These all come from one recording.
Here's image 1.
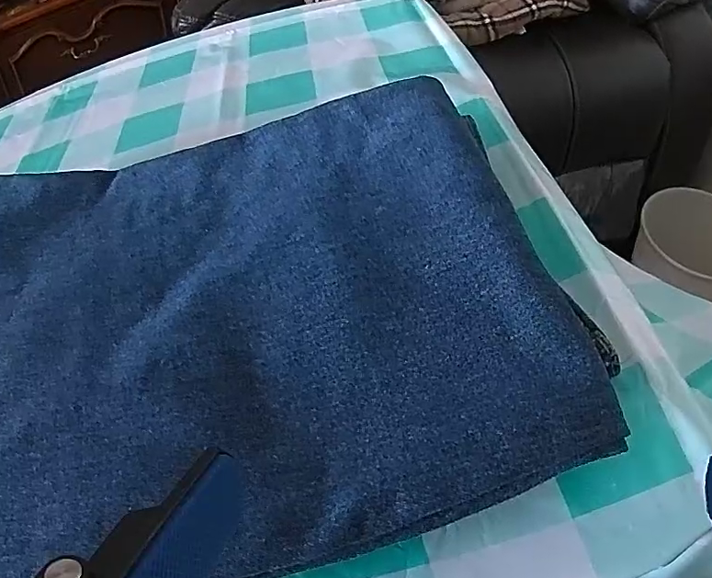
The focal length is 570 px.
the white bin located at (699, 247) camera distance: 34.7 inches
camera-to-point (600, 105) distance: 30.9 inches
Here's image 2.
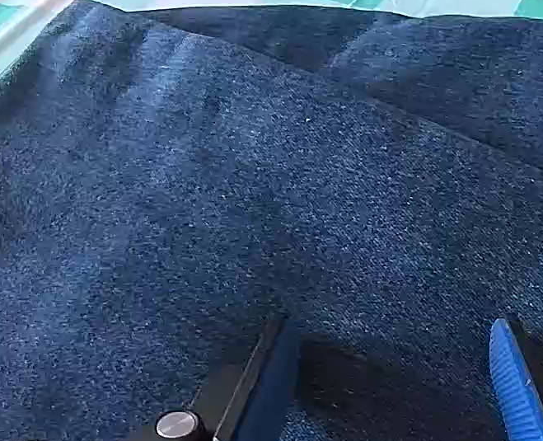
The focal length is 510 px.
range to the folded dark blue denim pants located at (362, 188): 5.9 inches
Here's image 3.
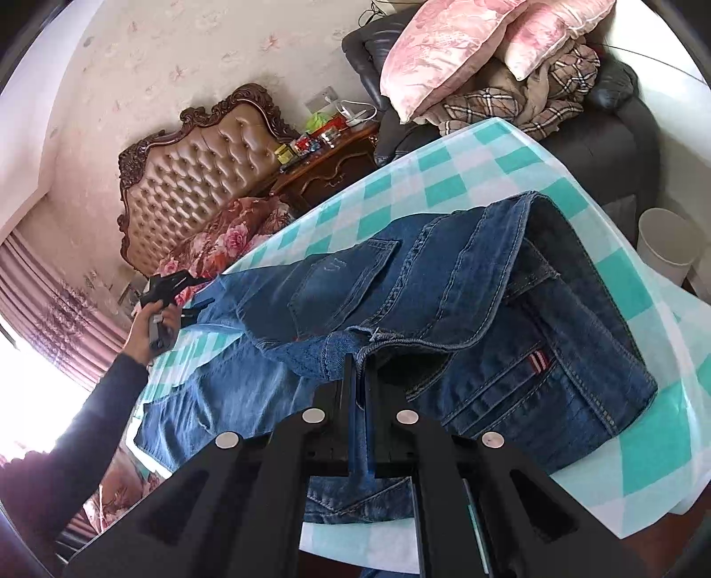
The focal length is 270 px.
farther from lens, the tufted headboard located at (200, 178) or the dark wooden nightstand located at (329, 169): the tufted headboard
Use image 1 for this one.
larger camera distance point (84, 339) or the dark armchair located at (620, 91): the dark armchair located at (620, 91)
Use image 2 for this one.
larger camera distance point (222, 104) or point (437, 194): point (222, 104)
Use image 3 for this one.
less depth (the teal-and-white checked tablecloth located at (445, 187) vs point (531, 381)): point (531, 381)
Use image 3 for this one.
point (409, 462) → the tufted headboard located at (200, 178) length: 78.3 inches
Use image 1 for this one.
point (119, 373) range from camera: 9.8 inches
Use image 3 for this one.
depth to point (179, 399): 17.7 inches
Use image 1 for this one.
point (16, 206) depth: 13.2 inches
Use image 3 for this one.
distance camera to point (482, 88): 20.7 inches
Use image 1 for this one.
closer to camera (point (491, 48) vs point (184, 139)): point (184, 139)
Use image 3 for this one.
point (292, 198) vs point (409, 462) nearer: point (409, 462)
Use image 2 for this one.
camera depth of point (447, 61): 6.6 inches
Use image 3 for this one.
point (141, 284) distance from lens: 90.6 inches
